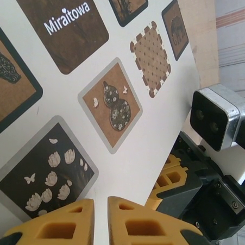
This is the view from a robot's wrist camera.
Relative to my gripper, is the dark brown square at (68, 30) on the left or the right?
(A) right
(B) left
(B) left
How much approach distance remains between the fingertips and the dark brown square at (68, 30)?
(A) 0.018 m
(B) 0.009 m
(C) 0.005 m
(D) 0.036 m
(D) 0.036 m
